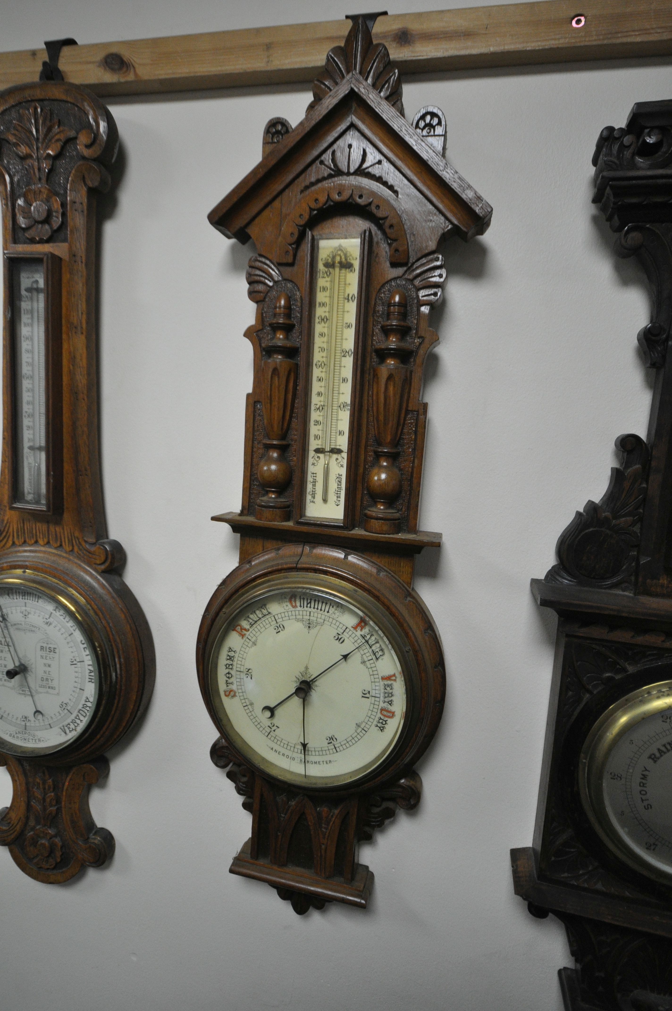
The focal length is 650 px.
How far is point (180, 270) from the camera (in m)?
0.691
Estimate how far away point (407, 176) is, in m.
0.594
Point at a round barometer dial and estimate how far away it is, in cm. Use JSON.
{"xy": [309, 682], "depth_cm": 63.9}
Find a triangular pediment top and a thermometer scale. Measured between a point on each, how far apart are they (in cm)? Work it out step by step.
Triangular pediment top: at (375, 131), depth ≈ 59.7 cm
Thermometer scale: at (331, 374), depth ≈ 62.7 cm
Difference across the image ≈ 22.2 cm
Depth difference = 62.7 - 59.7 = 3.0 cm
Distance = sqrt(difference across the image^2 + depth difference^2) = sqrt(22.2^2 + 3.0^2) = 22.4 cm
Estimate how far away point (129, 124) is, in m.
0.691
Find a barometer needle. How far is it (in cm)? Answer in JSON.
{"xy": [308, 683], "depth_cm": 63.7}
